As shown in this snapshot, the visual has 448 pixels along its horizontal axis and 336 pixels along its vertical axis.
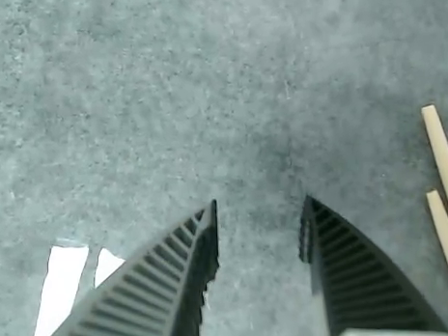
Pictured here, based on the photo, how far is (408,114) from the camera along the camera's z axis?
157mm

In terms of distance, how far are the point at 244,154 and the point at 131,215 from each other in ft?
0.162

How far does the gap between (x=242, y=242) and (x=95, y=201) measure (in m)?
0.059

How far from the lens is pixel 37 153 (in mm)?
175

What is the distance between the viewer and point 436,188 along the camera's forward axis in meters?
0.157

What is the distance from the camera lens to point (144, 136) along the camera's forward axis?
0.169 metres

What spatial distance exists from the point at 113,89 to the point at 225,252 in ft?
0.249

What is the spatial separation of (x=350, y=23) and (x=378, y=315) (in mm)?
112

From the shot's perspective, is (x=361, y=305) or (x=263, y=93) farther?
(x=263, y=93)

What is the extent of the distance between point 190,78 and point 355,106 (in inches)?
2.50

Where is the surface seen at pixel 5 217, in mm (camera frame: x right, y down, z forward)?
(-85, 19, 178)

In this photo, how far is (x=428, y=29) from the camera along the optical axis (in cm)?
15.5

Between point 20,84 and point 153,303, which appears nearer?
point 153,303

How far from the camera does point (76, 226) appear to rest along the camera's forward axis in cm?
17.4

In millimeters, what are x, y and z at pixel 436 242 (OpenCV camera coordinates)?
(78, 27, 158)

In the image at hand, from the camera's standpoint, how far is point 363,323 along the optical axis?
82 mm

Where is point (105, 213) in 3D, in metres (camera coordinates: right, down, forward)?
(-0.045, 0.017, 0.173)

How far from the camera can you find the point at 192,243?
11.1 centimetres

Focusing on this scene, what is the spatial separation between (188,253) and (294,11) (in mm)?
102

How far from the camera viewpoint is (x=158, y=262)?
0.104 metres

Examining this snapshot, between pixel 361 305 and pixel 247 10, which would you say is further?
pixel 247 10
